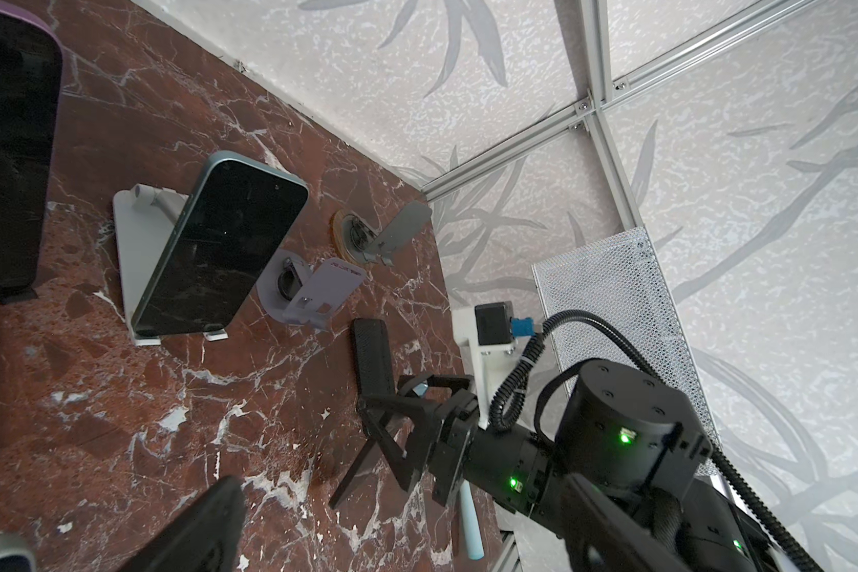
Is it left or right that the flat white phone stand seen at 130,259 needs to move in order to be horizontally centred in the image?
right
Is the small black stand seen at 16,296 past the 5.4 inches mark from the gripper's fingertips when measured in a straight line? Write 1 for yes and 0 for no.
1
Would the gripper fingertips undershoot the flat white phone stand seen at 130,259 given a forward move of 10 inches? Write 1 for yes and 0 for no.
0
